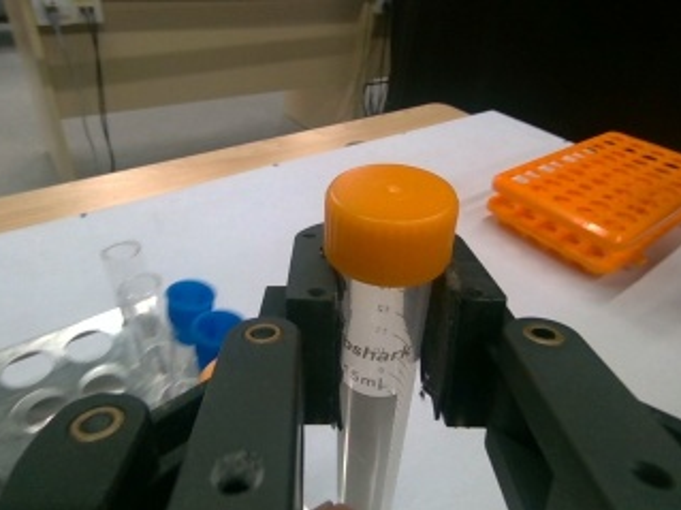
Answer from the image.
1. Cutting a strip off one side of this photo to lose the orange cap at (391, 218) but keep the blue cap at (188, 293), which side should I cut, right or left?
right
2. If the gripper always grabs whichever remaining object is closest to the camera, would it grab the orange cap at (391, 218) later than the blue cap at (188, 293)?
no
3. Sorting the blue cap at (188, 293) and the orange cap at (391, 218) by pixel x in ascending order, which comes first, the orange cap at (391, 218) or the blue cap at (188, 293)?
the blue cap
